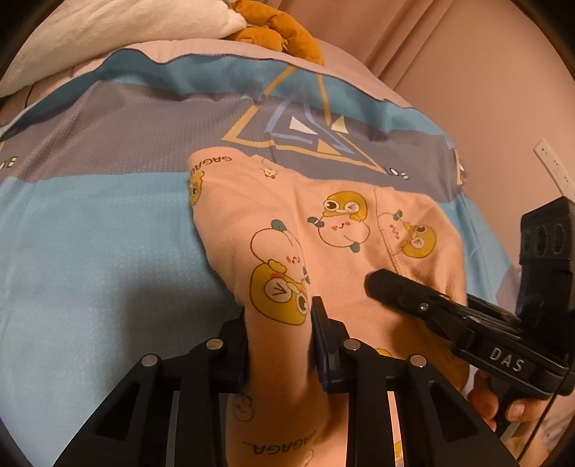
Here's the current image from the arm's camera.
[INFO] the pink garment seen at 323,234 distance from point 269,192 (m): 0.045
[INFO] range delta point 414,95 minus point 459,313 (m): 0.720
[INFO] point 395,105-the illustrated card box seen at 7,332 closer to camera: not found
